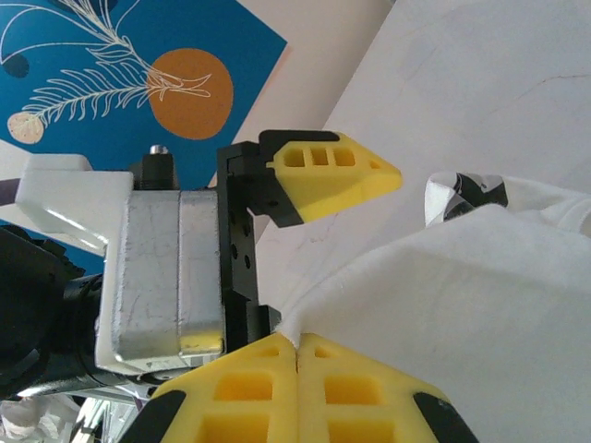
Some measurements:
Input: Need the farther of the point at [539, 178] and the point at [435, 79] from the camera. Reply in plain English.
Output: That's the point at [435, 79].
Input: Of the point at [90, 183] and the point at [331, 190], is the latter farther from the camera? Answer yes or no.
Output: Yes
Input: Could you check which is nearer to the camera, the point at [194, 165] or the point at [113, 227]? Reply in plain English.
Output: The point at [113, 227] is in front.
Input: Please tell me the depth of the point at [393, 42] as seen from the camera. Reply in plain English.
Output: 63.4 cm.
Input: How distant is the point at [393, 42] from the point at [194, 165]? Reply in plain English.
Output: My estimate is 42.6 cm.
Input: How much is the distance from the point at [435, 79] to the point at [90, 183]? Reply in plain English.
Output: Approximately 47.9 cm.
